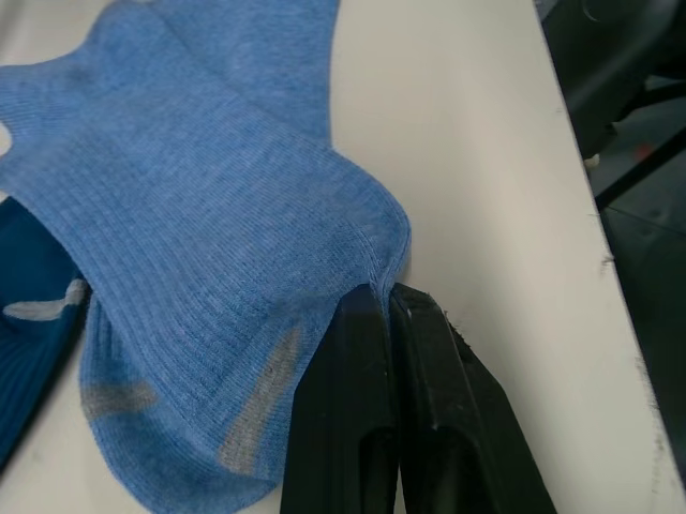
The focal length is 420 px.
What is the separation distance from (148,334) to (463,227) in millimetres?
85

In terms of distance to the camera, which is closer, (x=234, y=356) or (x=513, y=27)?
(x=234, y=356)

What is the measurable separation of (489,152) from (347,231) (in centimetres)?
5.3

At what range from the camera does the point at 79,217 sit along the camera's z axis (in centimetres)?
11.5

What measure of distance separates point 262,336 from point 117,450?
0.04 metres

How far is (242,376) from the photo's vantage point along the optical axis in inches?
3.64

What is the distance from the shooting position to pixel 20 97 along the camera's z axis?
0.15 meters

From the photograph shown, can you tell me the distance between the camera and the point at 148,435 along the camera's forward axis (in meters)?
0.09

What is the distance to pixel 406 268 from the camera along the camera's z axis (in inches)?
4.40

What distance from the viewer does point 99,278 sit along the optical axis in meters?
0.11

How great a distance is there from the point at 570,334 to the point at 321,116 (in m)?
0.09

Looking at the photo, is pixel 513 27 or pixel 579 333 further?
pixel 513 27

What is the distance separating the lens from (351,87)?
5.60 inches

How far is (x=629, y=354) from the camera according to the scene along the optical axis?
0.321 feet

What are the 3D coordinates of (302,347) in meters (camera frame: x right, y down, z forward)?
(-0.009, 0.020, 0.094)

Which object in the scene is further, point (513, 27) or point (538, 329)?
point (513, 27)

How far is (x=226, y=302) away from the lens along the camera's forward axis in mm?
98

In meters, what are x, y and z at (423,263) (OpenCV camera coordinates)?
(0.022, 0.002, 0.113)

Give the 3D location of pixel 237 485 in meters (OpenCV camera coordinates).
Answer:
(-0.022, 0.048, 0.088)

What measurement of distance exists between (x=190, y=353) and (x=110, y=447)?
27 mm
